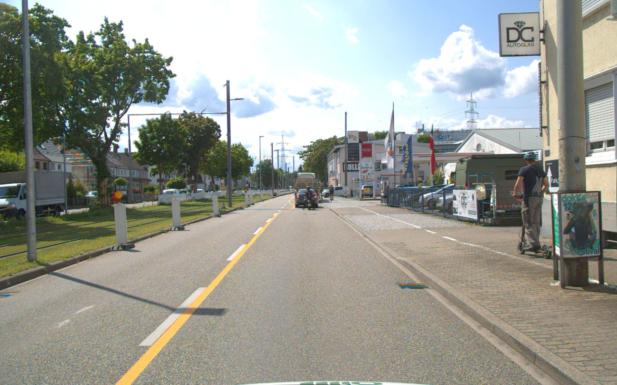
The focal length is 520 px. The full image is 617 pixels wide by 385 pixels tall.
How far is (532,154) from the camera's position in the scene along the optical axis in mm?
10034

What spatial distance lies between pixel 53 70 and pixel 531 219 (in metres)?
22.2

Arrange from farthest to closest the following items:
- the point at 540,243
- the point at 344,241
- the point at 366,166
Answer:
the point at 366,166
the point at 344,241
the point at 540,243

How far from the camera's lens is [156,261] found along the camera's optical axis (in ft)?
37.0

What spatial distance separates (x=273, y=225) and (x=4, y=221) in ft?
41.2

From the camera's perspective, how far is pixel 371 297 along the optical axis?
7416 millimetres

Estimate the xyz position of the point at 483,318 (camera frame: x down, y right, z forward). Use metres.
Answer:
(1.45, 2.00, 6.10)

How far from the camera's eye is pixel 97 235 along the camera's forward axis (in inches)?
726

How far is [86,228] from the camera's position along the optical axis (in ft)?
74.8

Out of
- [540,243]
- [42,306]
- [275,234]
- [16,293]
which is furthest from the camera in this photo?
[275,234]

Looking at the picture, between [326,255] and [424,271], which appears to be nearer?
[424,271]

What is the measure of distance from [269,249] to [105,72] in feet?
91.5

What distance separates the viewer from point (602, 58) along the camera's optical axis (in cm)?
1065

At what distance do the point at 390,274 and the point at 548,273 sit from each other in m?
2.62

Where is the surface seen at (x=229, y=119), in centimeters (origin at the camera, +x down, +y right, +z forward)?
(-553, -694, 4301)

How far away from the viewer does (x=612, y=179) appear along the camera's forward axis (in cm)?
1035

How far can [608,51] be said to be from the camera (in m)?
10.4

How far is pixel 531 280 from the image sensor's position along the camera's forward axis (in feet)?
25.5

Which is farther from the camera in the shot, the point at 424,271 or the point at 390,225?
the point at 390,225

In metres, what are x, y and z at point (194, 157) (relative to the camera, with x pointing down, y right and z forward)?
(-4.25, -16.46, 71.65)

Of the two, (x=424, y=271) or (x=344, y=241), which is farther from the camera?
(x=344, y=241)

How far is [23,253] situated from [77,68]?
24.8 meters

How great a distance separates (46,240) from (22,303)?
11041mm
